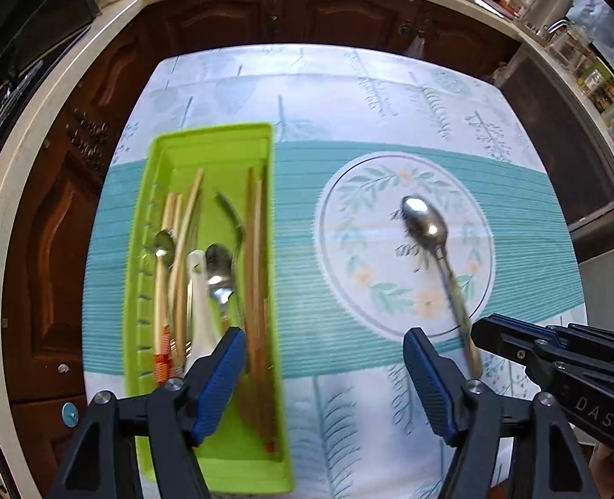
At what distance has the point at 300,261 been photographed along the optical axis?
22.9 centimetres

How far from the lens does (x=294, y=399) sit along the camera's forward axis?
191mm

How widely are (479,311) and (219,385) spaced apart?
0.820 feet

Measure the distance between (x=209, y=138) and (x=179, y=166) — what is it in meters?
0.050

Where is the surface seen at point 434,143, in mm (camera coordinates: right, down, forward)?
(159, -136, 292)

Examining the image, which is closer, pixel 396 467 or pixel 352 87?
pixel 396 467

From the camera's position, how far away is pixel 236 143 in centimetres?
23.4

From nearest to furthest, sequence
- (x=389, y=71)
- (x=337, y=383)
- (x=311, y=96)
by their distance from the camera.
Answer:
1. (x=337, y=383)
2. (x=311, y=96)
3. (x=389, y=71)

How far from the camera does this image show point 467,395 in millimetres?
64

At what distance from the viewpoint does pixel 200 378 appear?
0.081 meters

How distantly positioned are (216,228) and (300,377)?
5.73 inches

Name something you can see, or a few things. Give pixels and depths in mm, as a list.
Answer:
- white ceramic spoon (199, 299): 183 mm
- loose metal spoon (427, 230): 236 mm
- green utensil tray (219, 469): 150 mm

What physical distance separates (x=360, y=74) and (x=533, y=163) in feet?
1.064

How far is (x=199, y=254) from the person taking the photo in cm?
18.5

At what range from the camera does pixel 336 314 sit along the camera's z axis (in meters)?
0.216

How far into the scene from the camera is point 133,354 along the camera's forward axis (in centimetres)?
15.6

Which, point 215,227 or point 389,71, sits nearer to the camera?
point 215,227

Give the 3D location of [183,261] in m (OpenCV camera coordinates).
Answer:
(-0.105, 0.009, 0.209)
